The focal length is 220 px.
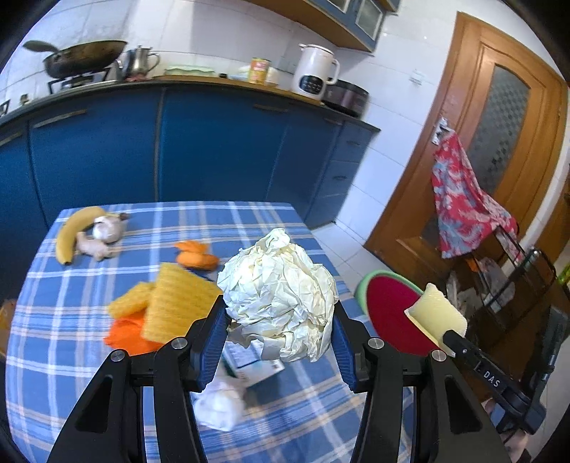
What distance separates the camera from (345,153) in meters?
1.149

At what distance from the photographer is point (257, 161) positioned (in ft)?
2.563

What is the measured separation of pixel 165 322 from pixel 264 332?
116 mm

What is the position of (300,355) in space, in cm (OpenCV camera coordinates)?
(1.0, 5.7, 10.0)

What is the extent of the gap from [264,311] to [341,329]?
0.120 feet

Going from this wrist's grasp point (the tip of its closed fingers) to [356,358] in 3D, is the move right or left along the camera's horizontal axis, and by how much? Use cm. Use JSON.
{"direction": "right", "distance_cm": 2.9}

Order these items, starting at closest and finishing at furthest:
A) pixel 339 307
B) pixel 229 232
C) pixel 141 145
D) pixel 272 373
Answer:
pixel 339 307
pixel 272 373
pixel 229 232
pixel 141 145

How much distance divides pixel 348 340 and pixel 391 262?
148.8 cm

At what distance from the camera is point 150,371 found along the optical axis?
62mm

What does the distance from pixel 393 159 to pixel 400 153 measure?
0.203 feet

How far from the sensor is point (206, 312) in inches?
8.15

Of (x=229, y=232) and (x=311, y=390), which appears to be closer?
(x=311, y=390)

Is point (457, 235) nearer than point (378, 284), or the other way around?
point (378, 284)

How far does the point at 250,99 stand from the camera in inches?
22.91

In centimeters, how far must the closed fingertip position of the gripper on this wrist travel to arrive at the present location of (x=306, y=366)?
15.6

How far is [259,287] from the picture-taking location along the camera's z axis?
0.097 metres

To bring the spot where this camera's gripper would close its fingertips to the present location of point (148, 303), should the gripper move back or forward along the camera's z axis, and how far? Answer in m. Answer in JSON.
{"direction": "forward", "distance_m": 0.040}

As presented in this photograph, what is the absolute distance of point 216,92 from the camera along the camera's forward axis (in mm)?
497

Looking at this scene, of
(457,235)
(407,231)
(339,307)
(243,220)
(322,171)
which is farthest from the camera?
(407,231)

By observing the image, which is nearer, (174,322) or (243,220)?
(174,322)

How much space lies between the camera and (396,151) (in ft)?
3.762

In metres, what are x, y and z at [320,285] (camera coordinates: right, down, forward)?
(0.020, 0.021, 0.107)

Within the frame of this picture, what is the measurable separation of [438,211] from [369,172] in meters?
0.552

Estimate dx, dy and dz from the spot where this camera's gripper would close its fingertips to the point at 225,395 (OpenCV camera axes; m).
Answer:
(-0.043, 0.085, 0.009)

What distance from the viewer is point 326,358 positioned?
0.247m

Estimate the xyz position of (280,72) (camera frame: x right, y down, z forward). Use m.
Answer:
(0.001, -1.035, 1.040)
